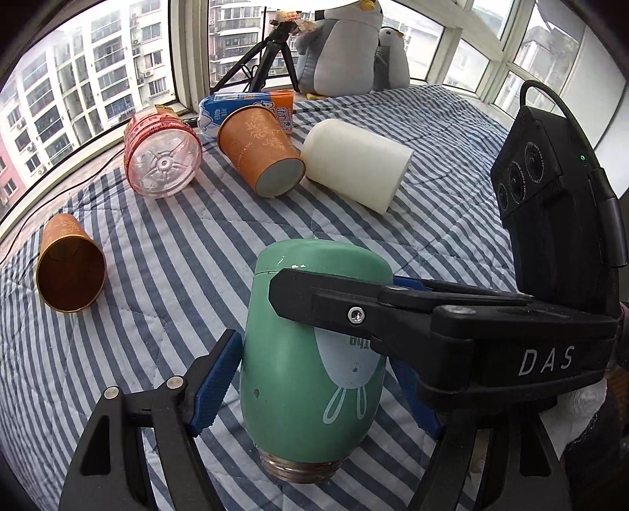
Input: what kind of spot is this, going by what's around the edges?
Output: beside big windows overlooking apartment buildings
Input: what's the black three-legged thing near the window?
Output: it's a small tripod.
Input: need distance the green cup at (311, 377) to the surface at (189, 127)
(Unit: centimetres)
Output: 23.8
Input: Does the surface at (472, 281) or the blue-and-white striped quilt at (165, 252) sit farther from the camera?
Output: surface at (472, 281)
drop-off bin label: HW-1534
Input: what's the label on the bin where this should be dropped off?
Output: the drop-off bin label is HW-1534.
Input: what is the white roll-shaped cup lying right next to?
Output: a brown paper cup
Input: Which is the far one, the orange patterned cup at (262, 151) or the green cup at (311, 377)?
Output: orange patterned cup
